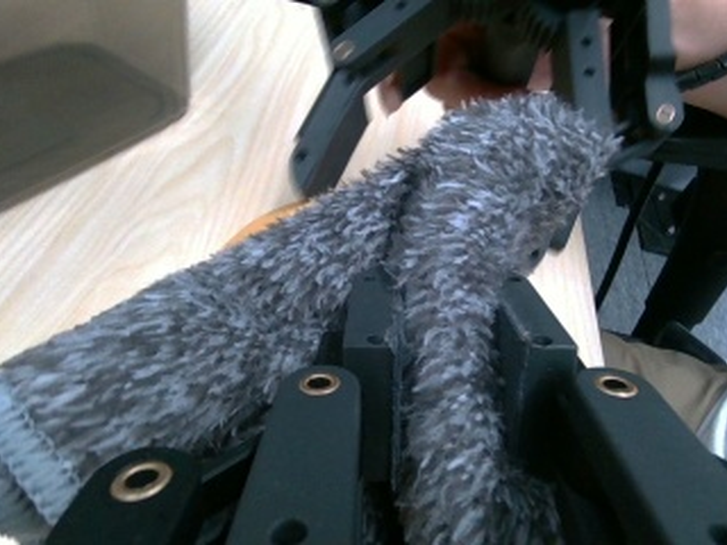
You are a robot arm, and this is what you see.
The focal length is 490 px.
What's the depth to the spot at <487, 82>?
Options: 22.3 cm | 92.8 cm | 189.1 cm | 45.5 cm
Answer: 22.3 cm
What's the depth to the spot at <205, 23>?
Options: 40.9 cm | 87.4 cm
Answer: 40.9 cm
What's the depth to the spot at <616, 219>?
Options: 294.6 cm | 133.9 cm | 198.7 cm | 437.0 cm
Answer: 133.9 cm
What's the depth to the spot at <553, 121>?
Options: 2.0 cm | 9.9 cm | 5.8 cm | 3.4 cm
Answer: 9.9 cm
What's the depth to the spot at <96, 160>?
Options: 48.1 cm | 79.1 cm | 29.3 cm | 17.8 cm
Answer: 29.3 cm
